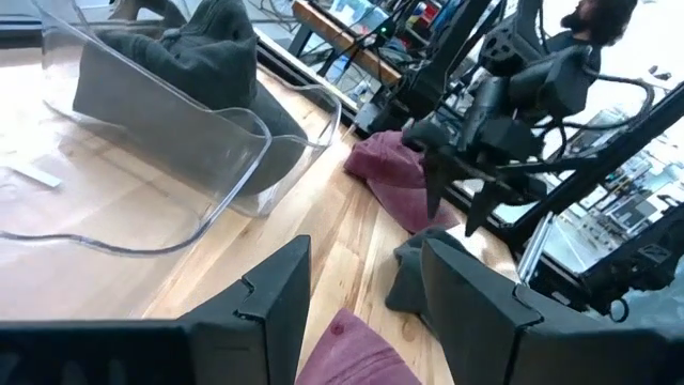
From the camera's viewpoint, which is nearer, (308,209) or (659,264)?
(308,209)

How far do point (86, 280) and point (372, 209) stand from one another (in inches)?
14.06

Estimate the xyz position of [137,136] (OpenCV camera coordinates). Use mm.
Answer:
(-181, -52, 301)

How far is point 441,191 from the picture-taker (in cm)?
42.3

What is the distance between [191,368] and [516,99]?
45.9 cm

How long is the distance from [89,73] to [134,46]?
4.2 cm

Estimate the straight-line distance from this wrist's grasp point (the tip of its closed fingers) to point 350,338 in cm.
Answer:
14.2

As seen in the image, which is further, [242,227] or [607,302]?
[607,302]

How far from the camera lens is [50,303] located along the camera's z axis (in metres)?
0.197

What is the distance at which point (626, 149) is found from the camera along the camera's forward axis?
24.52 inches

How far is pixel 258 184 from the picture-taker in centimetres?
34.2

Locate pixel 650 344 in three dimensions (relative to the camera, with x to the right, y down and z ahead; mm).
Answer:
(32, 16, 36)

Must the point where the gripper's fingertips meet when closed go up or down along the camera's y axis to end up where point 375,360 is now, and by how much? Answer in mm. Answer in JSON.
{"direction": "down", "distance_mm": 84}

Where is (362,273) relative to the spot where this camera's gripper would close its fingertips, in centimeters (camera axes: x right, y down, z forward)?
(1.0, 6.7, 27.6)

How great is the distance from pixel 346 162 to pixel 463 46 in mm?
310

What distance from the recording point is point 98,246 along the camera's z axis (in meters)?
0.236

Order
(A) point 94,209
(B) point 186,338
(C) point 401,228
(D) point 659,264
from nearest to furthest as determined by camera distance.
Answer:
(B) point 186,338
(A) point 94,209
(C) point 401,228
(D) point 659,264

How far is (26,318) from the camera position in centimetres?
18.5

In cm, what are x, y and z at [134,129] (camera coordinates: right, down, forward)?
(-18.2, -5.7, 29.7)

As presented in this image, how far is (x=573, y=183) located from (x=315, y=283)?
0.599 metres

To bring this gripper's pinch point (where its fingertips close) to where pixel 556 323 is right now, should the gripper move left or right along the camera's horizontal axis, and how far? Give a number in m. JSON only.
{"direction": "right", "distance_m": 0.026}

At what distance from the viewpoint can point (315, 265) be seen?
13.83 inches

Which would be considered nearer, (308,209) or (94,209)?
(94,209)

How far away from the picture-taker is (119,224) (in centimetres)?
25.8

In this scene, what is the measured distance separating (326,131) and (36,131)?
41.4cm

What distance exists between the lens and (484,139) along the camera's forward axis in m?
0.392

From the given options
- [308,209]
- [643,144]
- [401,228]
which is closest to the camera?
[308,209]
